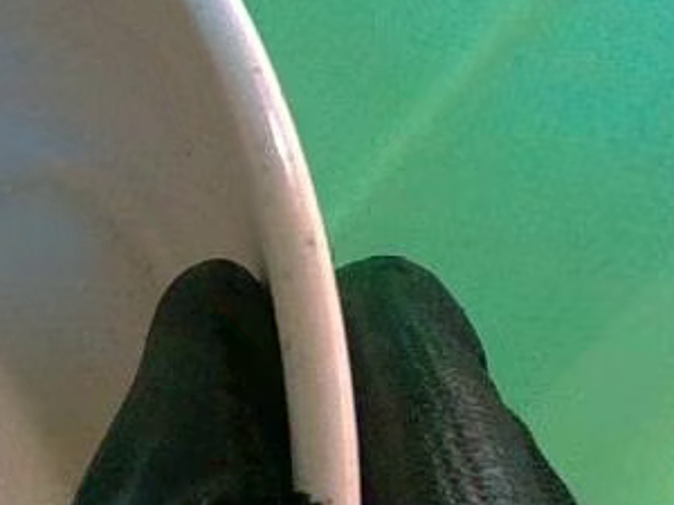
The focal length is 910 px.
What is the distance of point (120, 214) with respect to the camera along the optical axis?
0.116m

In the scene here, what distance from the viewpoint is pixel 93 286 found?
0.120m

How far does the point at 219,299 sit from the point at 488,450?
0.079ft

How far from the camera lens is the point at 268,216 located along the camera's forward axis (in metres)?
0.067

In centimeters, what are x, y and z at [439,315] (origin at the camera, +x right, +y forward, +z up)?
(0.8, 7.3, -0.5)

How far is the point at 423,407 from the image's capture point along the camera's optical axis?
0.212 feet

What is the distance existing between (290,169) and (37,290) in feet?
0.233

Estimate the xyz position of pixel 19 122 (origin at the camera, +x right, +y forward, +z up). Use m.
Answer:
(-0.044, 0.120, 0.018)

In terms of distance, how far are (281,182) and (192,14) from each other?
0.014m

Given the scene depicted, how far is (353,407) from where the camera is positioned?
65mm

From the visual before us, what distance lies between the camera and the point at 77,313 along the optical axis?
4.80 inches

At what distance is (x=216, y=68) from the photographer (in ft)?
0.216

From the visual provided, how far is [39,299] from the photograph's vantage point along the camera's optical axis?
0.124 m

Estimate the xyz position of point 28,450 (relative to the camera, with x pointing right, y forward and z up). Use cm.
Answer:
(-4.5, 12.7, -2.9)

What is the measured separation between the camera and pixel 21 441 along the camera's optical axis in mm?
128
